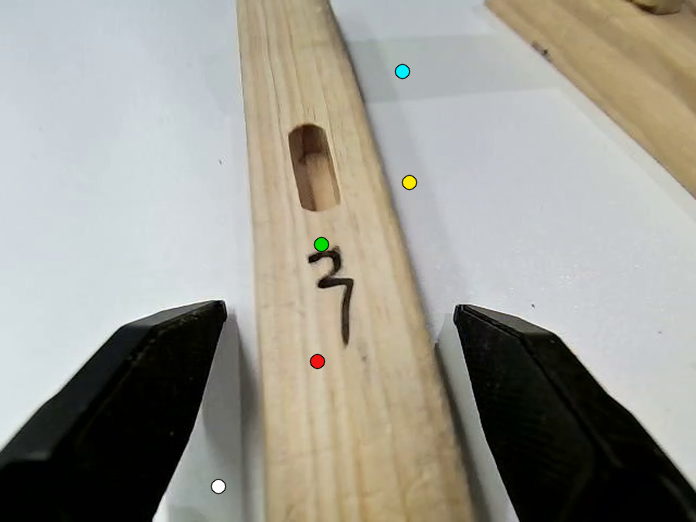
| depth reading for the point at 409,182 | 0.134 metres |
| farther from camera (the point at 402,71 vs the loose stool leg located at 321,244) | the point at 402,71 |
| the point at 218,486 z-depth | 0.085 metres |
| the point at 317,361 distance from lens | 0.079 metres |
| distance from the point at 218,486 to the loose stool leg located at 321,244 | 0.069 metres |
